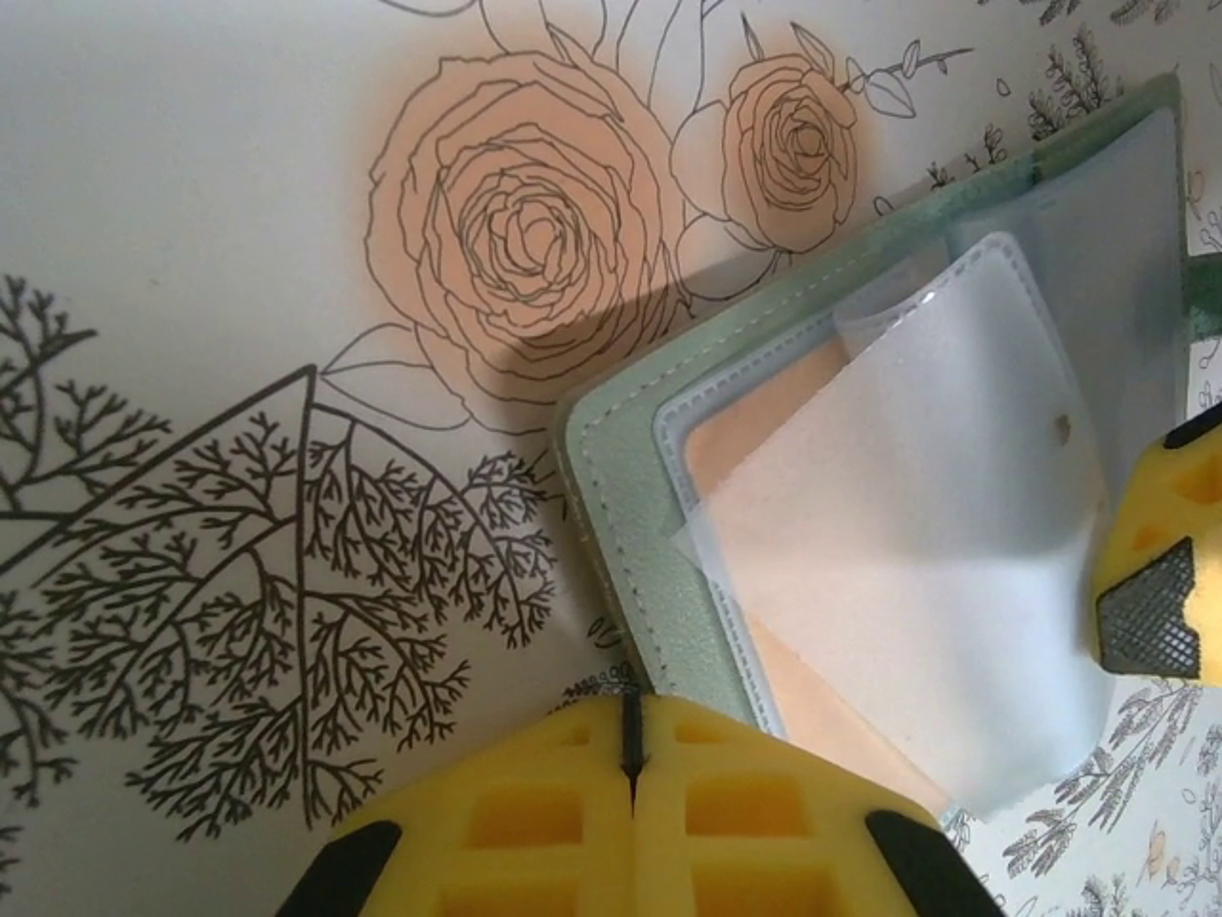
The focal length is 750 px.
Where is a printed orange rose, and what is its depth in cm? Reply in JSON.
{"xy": [527, 201], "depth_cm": 8.2}
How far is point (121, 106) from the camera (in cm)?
6.1
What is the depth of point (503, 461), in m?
0.084
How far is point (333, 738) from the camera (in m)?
0.078
